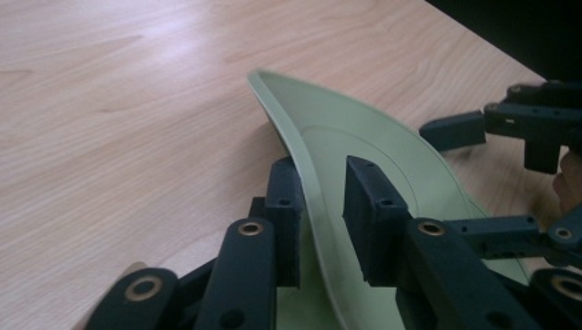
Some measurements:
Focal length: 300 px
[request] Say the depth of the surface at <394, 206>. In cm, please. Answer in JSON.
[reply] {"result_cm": 7.4}
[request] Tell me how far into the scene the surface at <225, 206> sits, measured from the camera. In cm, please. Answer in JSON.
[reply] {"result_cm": 16.1}
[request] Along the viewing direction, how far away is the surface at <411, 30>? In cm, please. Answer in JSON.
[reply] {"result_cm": 30.9}
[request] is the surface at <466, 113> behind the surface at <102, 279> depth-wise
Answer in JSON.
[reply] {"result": true}
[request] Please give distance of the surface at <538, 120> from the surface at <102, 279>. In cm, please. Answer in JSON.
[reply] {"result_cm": 25.3}
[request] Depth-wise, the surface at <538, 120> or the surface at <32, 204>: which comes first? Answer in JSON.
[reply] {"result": "surface at <32, 204>"}
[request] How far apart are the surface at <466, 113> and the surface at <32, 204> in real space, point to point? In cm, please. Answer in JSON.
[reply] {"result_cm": 26.2}
